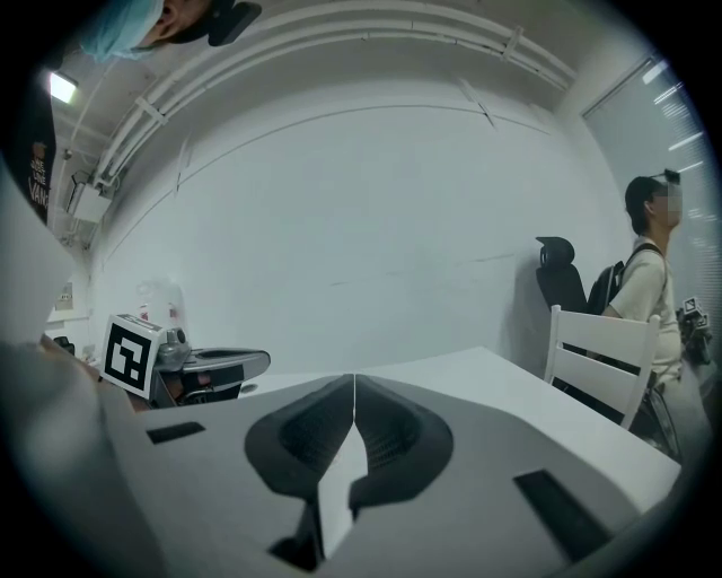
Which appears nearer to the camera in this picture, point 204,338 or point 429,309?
point 429,309

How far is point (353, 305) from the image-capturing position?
0.79 m

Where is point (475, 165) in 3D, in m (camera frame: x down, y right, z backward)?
(-0.716, 0.673, -0.735)

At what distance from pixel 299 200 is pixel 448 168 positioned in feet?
2.68

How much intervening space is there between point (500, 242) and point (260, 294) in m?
1.30

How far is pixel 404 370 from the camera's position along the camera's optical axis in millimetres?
480

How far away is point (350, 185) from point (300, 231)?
1.122 ft

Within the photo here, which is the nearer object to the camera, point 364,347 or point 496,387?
point 496,387

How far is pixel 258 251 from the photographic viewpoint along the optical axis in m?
0.81

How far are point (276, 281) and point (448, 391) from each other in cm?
82.4

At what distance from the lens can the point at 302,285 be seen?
0.80m

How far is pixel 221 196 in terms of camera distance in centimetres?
82.5

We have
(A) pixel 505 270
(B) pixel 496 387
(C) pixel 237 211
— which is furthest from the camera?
(C) pixel 237 211

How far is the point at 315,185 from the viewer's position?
788 millimetres

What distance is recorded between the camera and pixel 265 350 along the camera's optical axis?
0.81 meters

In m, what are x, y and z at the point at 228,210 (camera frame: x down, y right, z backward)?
(-0.476, -0.781, -0.821)

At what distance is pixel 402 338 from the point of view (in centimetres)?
77.4
